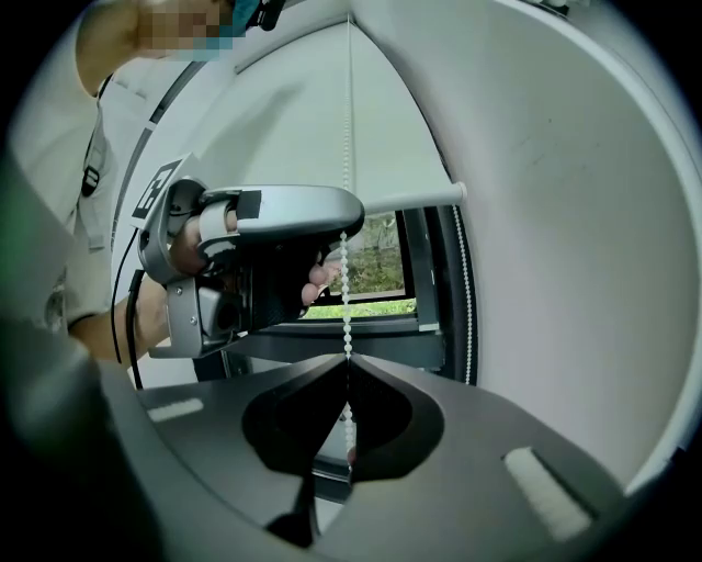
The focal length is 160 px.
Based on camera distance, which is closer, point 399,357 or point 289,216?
point 289,216

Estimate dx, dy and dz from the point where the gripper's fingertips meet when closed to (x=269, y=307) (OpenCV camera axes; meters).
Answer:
(-0.060, -0.028, 0.019)

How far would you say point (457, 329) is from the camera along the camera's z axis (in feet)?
0.67

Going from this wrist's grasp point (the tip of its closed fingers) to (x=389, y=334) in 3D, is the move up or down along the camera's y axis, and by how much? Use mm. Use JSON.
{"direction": "down", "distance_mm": 46}

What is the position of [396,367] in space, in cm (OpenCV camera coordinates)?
(2.6, 5.2, 8.7)

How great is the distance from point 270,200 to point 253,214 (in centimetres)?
1.2

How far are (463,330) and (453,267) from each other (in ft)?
0.30

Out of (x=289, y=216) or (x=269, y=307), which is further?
(x=269, y=307)

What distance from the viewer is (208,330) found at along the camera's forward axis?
0.09m

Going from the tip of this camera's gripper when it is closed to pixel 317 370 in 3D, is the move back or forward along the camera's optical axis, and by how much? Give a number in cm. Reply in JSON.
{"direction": "back", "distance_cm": 2.5}

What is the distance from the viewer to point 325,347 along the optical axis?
0.30 meters

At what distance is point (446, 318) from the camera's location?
0.24 meters

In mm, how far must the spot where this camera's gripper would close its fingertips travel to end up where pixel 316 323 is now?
217

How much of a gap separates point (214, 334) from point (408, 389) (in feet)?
0.40

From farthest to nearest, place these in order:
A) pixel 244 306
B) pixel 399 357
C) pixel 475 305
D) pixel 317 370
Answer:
pixel 399 357, pixel 475 305, pixel 244 306, pixel 317 370

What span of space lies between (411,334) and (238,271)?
26.4 centimetres

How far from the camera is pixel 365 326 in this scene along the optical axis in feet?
0.92

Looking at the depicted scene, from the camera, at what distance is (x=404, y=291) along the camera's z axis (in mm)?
586

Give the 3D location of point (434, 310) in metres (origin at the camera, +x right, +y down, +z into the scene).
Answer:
(0.134, 0.053, 0.250)

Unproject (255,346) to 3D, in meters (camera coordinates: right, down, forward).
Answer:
(-0.234, 0.167, 0.350)

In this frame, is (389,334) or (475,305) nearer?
(475,305)

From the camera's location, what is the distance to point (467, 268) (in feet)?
0.67

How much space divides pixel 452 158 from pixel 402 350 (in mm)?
314

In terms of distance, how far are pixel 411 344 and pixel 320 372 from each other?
231mm

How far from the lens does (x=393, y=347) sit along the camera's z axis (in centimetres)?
27.4

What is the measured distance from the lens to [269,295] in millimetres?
124

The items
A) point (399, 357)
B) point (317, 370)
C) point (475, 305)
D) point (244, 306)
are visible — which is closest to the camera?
point (317, 370)
